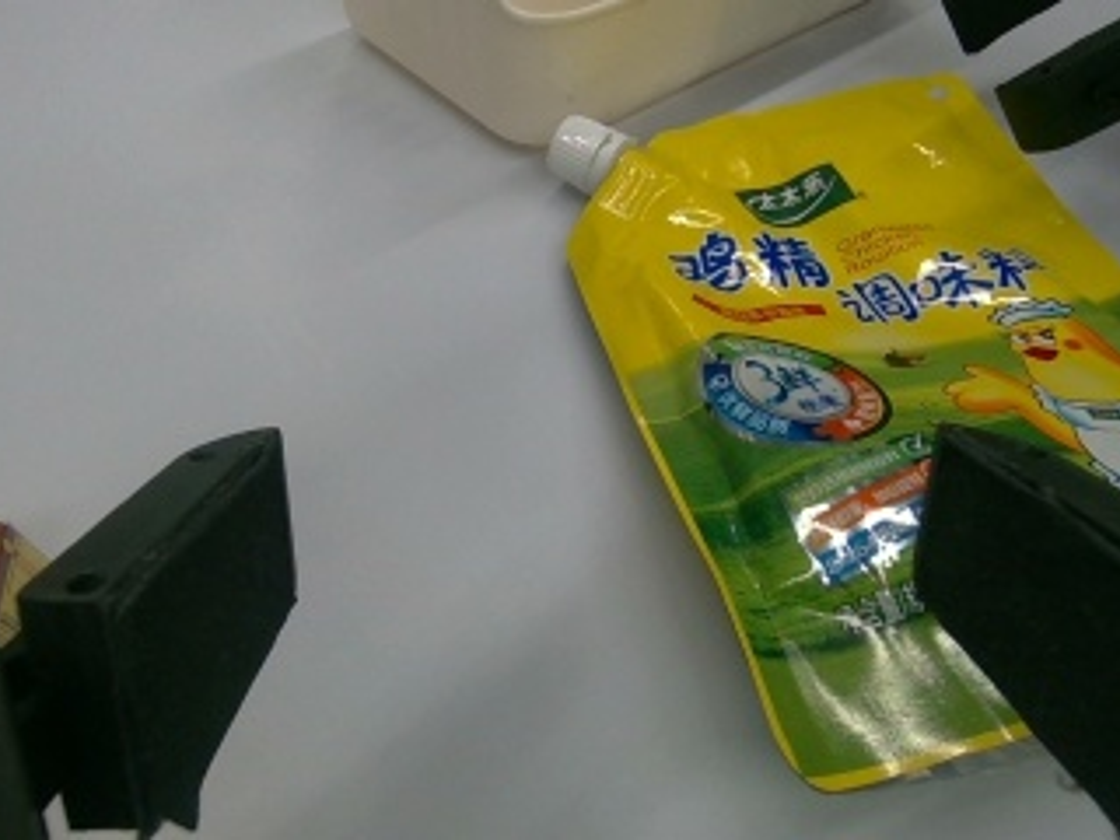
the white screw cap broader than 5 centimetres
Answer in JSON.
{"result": false}
